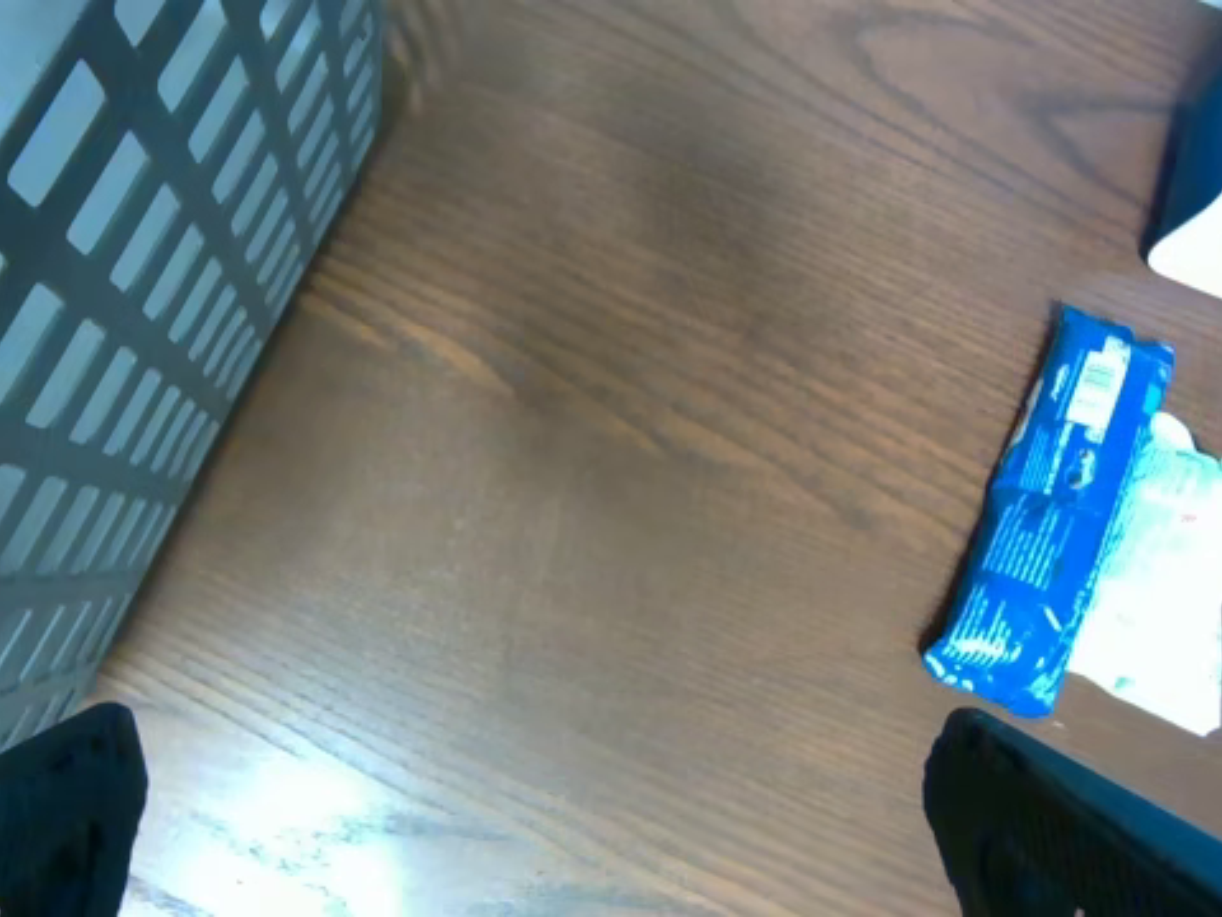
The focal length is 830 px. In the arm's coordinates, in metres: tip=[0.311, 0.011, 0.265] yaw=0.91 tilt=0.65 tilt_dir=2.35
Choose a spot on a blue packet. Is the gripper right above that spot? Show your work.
Blue packet: pixel (1001, 650)
Going straight down, the gripper lands at: (463, 654)
Error right in the picture ≈ 0.236 m
Error up in the picture ≈ 0.005 m
Picture right, in the arm's axes = (cos(yaw), sin(yaw)) = (cos(0.91), sin(0.91)) = (0.614, 0.790)
Picture up, in the arm's axes = (-sin(yaw), cos(yaw)) = (-0.790, 0.614)
Move = error right * picture right + error up * picture up = 0.236 * (0.614, 0.790) + 0.005 * (-0.790, 0.614) = (0.141, 0.190) m
Goal = tip + move = (0.311, 0.011) + (0.141, 0.190) = (0.452, 0.201) m
Distance to move = sqrt(0.141^2 + 0.190^2) = 0.237 m
Lined up (within 0.02 m)? 0.237 >= 0.02, so no
